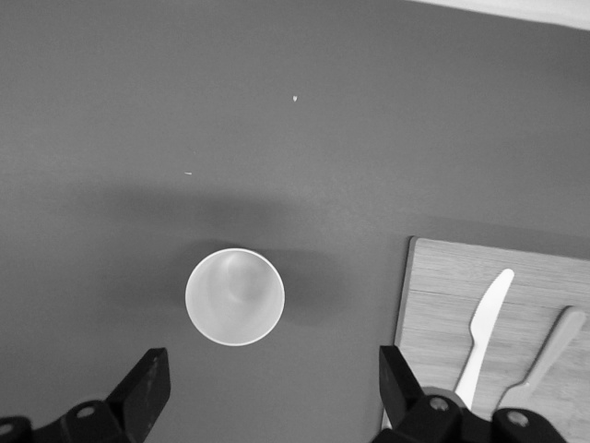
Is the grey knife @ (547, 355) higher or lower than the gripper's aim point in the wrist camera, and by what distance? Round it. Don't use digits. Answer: down by nine centimetres
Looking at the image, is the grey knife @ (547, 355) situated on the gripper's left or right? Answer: right
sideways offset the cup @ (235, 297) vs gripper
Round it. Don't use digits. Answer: left by five centimetres
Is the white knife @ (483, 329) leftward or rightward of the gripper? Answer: right
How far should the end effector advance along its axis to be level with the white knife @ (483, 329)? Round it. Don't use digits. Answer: eighteen centimetres
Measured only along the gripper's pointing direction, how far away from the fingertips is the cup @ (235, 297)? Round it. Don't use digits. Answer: nineteen centimetres
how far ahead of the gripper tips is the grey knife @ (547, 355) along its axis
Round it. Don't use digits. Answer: eighteen centimetres
